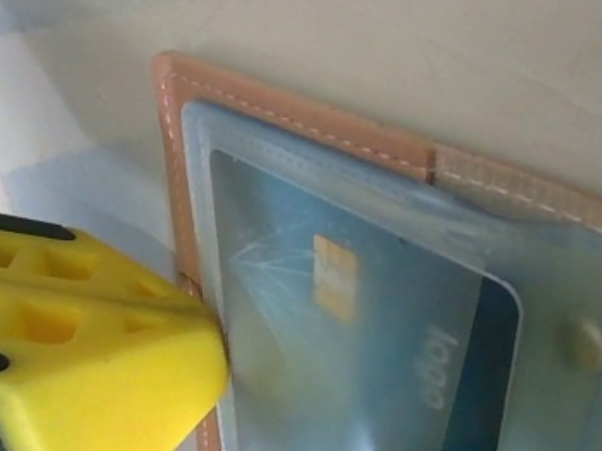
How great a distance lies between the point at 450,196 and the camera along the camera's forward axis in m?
0.08

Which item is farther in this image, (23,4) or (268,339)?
(23,4)

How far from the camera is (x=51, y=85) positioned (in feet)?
0.54

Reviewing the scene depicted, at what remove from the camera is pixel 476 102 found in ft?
0.24

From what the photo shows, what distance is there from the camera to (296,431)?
112 millimetres

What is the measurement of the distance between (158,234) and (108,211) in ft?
0.08

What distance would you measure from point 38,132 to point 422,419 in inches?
5.41

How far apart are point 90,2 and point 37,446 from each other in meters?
0.08

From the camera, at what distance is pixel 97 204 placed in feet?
0.56

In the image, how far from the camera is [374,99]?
0.282 ft

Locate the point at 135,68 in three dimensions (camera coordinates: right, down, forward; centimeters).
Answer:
(-3.0, -2.9, 13.0)

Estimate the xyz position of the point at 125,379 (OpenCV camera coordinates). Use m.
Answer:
(-0.027, 0.024, 0.105)

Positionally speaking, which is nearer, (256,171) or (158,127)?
(256,171)

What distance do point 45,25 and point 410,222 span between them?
0.367 feet

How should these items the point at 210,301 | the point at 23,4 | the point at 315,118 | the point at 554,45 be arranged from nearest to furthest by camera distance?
the point at 554,45 < the point at 315,118 < the point at 210,301 < the point at 23,4

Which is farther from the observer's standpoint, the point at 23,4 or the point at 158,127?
the point at 23,4

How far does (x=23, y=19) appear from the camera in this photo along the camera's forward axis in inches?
6.46

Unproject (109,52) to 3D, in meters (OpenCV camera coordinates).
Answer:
(-0.037, -0.033, 0.137)

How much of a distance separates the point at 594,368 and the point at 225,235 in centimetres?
6.1

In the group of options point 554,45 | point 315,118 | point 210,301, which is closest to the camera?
point 554,45

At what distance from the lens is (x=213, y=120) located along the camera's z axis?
0.338ft

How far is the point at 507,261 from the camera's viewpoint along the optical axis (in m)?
0.07
